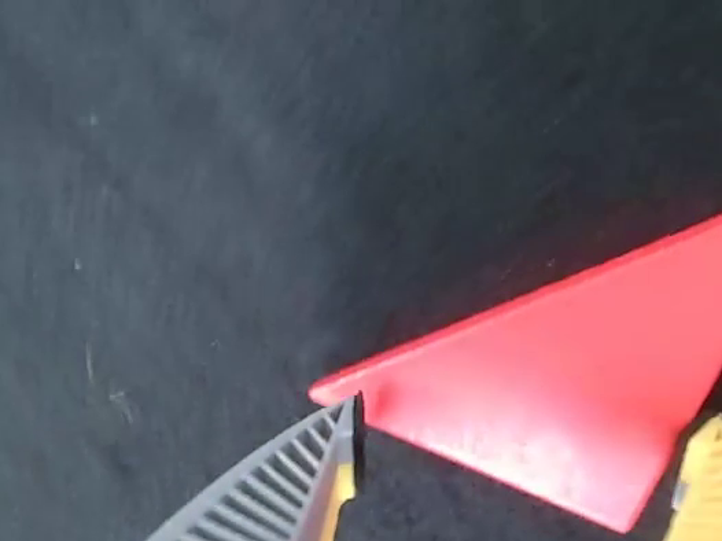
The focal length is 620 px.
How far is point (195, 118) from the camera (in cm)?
13.5
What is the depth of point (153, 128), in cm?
13.7
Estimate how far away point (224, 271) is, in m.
0.14
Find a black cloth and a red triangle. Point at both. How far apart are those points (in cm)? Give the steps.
Black cloth: pixel (231, 198), depth ≈ 13.8 cm
Red triangle: pixel (563, 392), depth ≈ 12.5 cm
Gap across the image ≈ 8.1 cm
Depth gap = 13.8 − 12.5 = 1.3 cm
Distance = √(gap across the image² + depth gap²) = √(8.1² + 1.3²) = 8.2 cm
